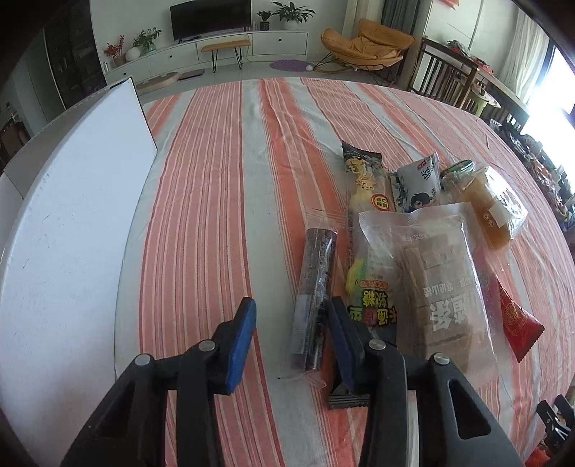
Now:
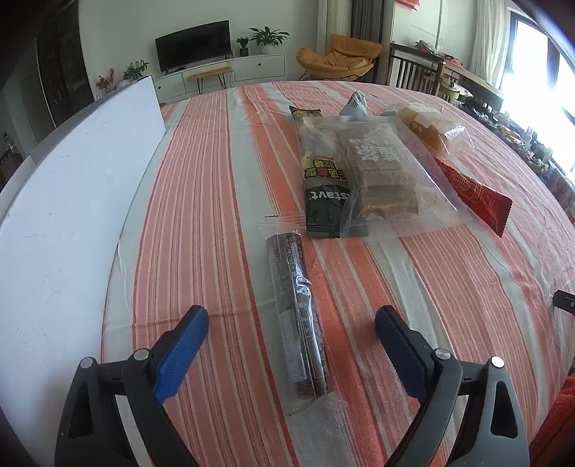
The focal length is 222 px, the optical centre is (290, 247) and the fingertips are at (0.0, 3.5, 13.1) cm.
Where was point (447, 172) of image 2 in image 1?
[503, 305]
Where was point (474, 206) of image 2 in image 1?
[512, 338]
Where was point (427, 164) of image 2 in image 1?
[489, 297]
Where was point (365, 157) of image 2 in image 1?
[437, 326]
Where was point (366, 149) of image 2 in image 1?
[441, 308]
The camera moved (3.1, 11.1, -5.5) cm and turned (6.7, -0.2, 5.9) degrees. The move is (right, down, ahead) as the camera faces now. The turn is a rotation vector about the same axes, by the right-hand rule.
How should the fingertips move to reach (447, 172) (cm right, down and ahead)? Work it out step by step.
Same point in image 1: (503, 305)
Lens distortion: too large to triangulate
Depth by eye ≈ 16.2 cm
Right of the camera ≈ 14.8 cm
Down from the camera ≈ -7.0 cm
From the fingertips = (right, down, depth) − fingertips = (14.8, -7.0, 16.2) − (0.0, 3.5, 13.1) = (14.8, -10.5, 3.1) cm
Between the fingers? no
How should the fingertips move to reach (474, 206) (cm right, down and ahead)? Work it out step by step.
Same point in image 1: (512, 338)
Lens distortion: too large to triangulate
Depth by eye ≈ 15.5 cm
Right of the camera ≈ 17.5 cm
Down from the camera ≈ -3.9 cm
From the fingertips = (right, down, depth) − fingertips = (17.5, -3.9, 15.5) − (0.0, 3.5, 13.1) = (17.5, -7.4, 2.4) cm
Between the fingers? no
